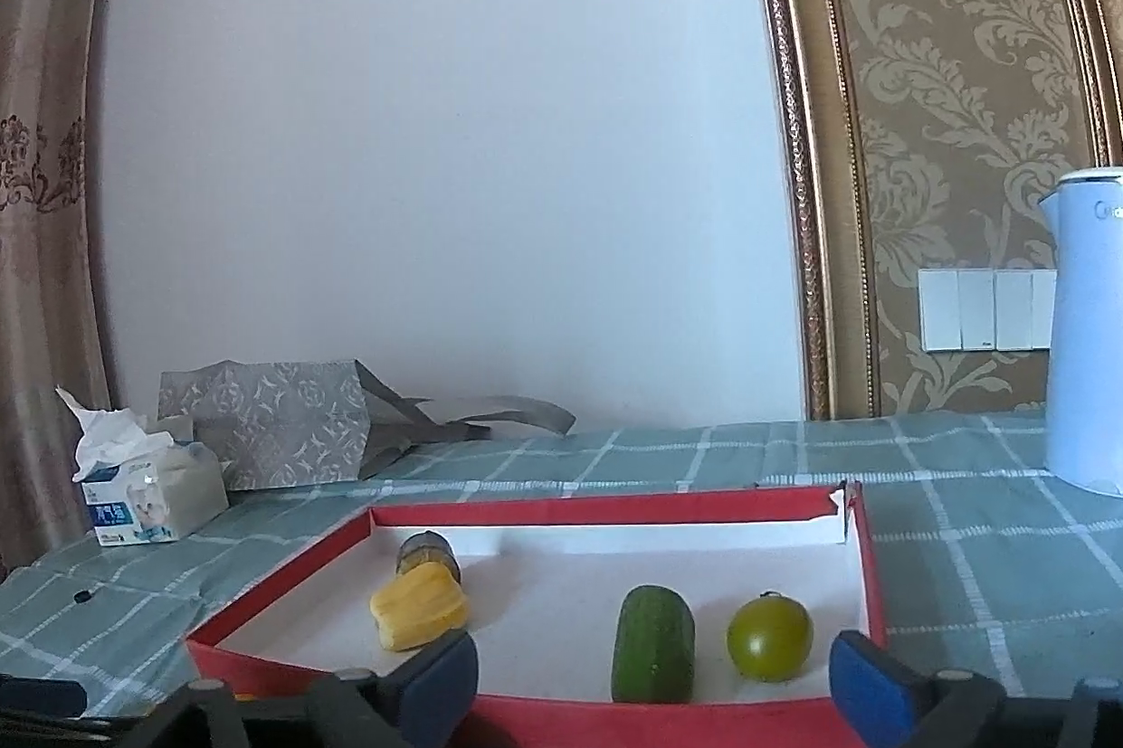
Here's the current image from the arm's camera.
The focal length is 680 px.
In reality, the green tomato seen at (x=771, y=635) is 3.4 cm wide.
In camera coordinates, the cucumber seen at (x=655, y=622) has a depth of 26.7 cm.
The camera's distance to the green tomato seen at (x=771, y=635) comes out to 25.1 cm.
